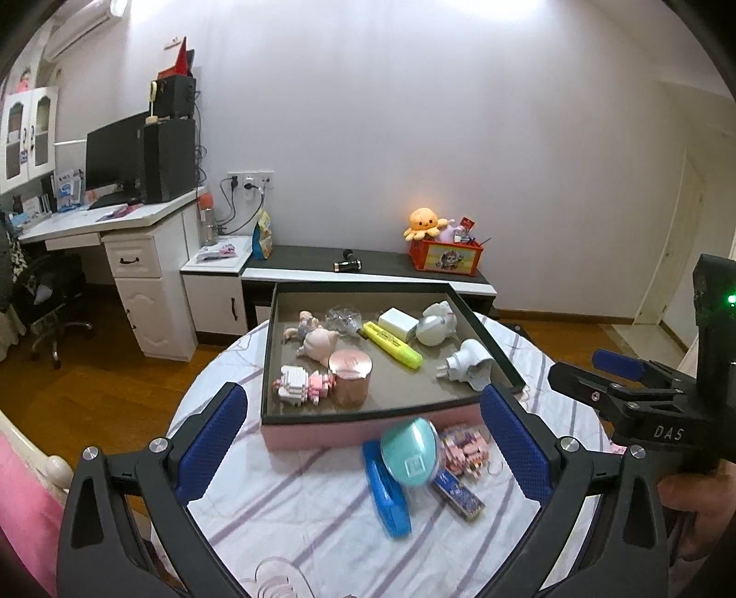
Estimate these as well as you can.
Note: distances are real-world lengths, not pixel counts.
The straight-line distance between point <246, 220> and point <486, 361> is 4.5 feet.
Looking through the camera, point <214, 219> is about 4.1 feet away.
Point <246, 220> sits 4.4 feet from the camera.
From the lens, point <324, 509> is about 0.6 feet away.
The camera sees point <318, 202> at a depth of 4.4 feet.
